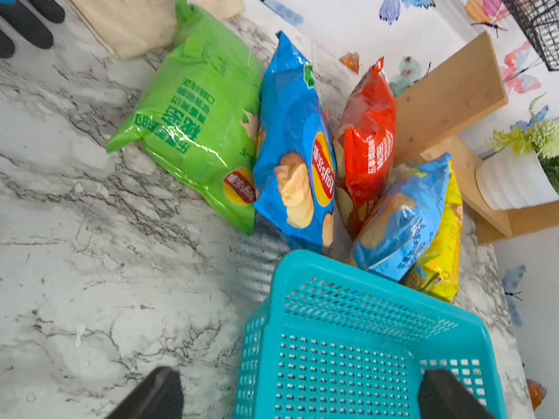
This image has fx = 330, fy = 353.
To get the green bag at pixel 194,120 straight ahead of the gripper, up or down in its camera view?
up
Along the line the hand is pointing, how far ahead of the fingertips does the teal basket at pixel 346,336 lie? Give it in centimetres. Digits only.
22.7
Please say distance from gripper finger tip until the red chip bag at pixel 366,129. Give it in centimetres. Digits only.
33.8
How far must I translate sideways so my jaws align with the teal basket? Give it in centimetres. Digits only. Use signs: + is right.
+5.7
